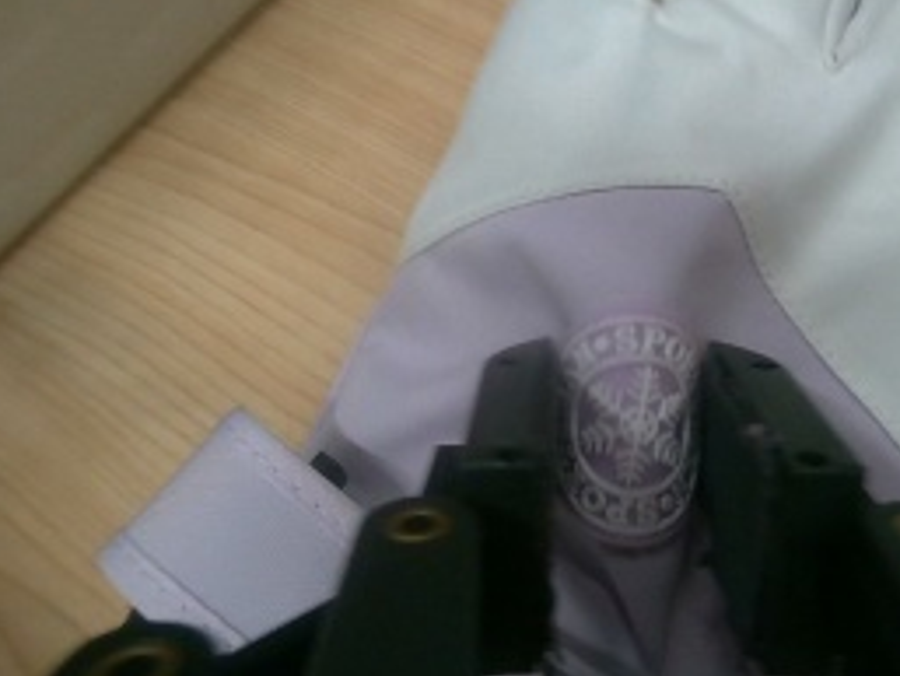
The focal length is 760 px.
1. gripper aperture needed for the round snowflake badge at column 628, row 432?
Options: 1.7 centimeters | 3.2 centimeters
1.7 centimeters
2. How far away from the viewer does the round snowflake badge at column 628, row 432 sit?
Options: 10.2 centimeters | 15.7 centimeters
10.2 centimeters
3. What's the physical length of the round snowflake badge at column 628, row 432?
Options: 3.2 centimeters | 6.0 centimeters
3.2 centimeters
